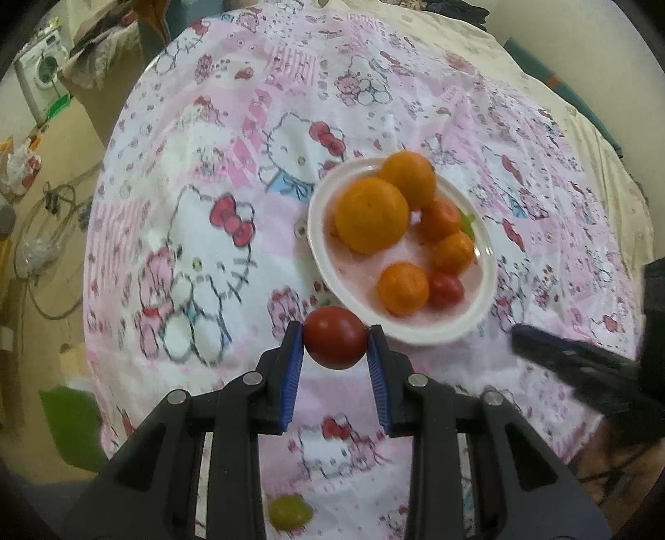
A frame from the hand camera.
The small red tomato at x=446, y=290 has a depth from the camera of 208 millimetres.
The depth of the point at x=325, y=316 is 114 millimetres.
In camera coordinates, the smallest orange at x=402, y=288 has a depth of 192 millimetres.
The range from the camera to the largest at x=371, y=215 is 194 millimetres.
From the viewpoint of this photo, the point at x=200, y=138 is 203 millimetres away.
